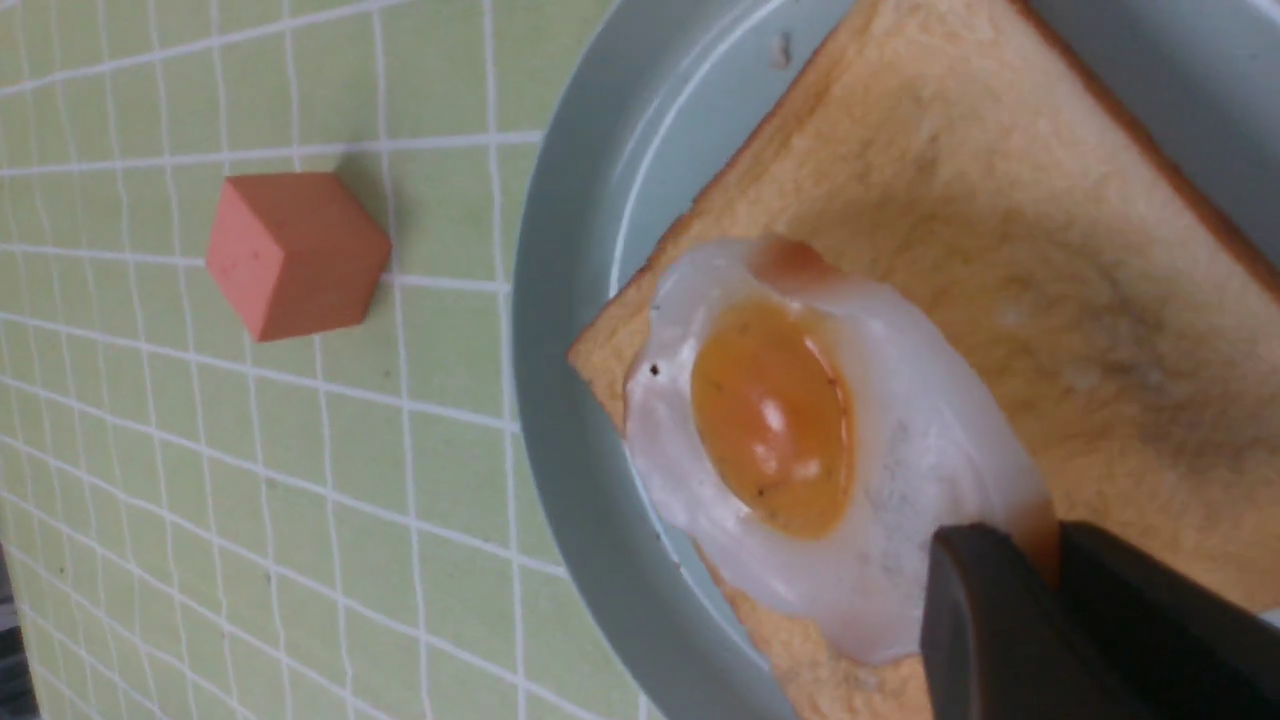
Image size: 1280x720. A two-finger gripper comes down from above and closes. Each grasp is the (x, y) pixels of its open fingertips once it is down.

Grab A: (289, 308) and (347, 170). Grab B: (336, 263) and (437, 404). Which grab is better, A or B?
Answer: A

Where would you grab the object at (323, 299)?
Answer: [[312, 341], [348, 172]]

